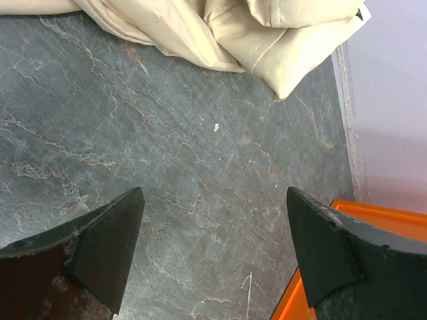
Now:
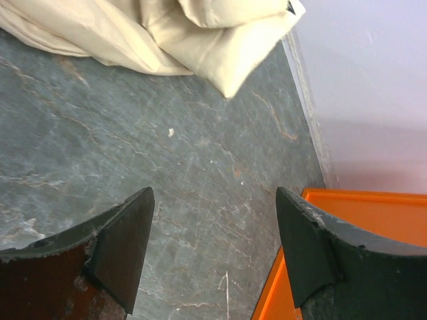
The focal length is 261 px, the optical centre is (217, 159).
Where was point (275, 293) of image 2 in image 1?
[294, 301]
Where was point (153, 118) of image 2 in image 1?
[202, 111]
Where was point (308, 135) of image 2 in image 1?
[344, 145]
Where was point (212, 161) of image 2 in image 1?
[250, 161]
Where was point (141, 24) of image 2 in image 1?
[203, 18]
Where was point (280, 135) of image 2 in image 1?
[317, 142]
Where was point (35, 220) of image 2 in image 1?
[88, 196]
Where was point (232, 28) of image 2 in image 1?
[296, 29]
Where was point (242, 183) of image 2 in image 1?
[276, 186]
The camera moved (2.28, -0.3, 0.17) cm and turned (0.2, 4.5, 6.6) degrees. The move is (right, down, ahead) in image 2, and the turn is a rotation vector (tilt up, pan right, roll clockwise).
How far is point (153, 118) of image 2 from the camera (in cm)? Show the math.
In image 1: (202, 111)
Lens distortion: small
With the camera's turn undone = (202, 111) rotated by (-0.2, -4.5, -6.6) degrees = (176, 115)
Shift in x = 176 − 153 = 23 px
Pixels from centre = 176 − 217 = -41 px
Depth = (focal length × move right − pixels from centre × move ahead) / shift = (261 × 2.28 − (-41) × 0.17) / 23 = (595.08 − (-6.97)) / 23 = 602.05 / 23 = 26.2 cm
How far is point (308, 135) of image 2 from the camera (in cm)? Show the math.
In image 1: (344, 145)
Lens distortion: small
With the camera's turn undone = (344, 145) rotated by (-0.2, -4.5, -6.6) degrees = (317, 134)
Shift in x = 317 − 308 = 9 px, too small to triangulate
Estimated depth ≈ 57.3 cm
